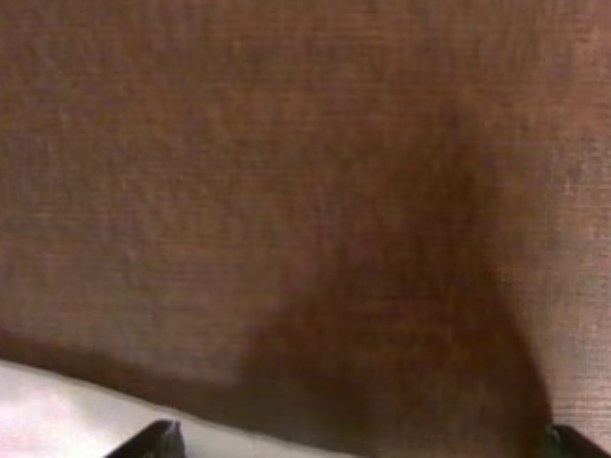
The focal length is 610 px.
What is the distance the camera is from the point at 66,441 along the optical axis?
0.363ft

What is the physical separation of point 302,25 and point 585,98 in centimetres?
4.6

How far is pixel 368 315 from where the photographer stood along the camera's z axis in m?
0.101

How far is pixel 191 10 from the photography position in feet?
0.340

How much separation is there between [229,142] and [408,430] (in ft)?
0.186

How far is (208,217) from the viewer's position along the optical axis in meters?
0.106

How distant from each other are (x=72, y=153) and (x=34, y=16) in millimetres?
24

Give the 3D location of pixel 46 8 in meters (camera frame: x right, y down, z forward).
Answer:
(-0.044, -0.038, 0.109)

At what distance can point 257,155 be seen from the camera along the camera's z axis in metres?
0.103

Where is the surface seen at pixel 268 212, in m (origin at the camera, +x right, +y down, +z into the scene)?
(-0.006, -0.003, 0.103)

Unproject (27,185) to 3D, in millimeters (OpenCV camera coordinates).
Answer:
(-49, -8, 112)

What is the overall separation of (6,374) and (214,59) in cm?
6.7

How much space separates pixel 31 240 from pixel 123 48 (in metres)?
0.038

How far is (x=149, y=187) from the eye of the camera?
108 millimetres

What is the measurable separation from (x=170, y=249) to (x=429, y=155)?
0.153 feet

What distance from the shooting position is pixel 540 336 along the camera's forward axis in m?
0.095

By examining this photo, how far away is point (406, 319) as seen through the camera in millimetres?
100

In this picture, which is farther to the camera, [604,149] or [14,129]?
[14,129]

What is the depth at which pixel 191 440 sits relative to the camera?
10.7 centimetres
